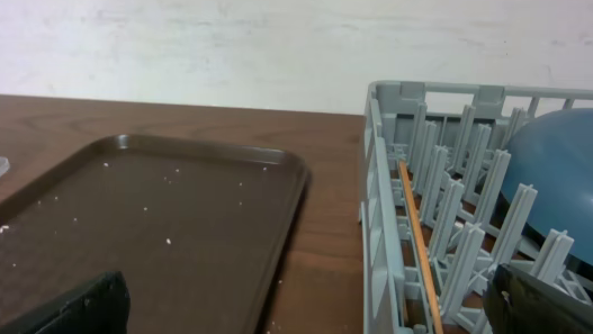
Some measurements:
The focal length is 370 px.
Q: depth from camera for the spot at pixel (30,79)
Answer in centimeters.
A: 67.4 centimeters
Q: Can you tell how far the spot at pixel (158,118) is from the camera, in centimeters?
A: 59.9 centimeters
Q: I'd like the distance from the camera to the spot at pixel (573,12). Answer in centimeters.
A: 49.7 centimeters
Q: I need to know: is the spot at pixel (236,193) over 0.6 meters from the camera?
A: no
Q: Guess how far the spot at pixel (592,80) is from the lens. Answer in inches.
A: 21.0 inches
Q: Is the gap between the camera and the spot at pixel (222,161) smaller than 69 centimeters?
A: yes
